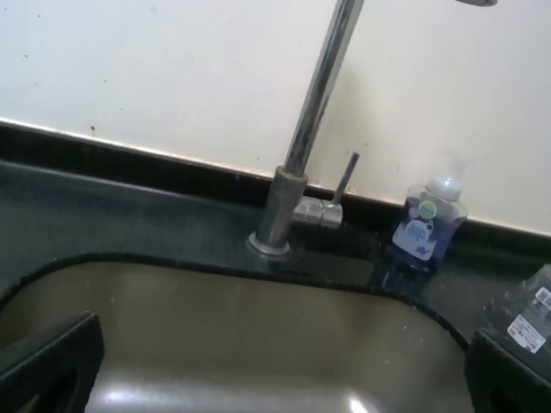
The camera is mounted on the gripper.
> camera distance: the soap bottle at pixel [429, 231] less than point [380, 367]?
no
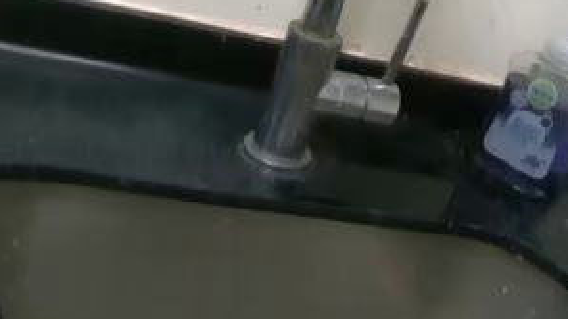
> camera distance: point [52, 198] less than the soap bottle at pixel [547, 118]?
yes
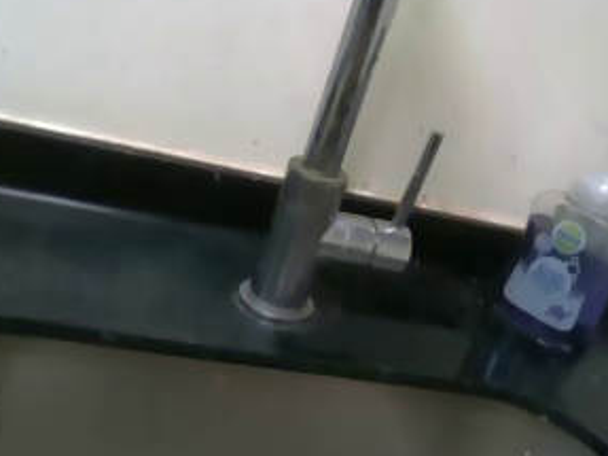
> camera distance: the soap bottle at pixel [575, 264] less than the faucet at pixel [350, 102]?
no
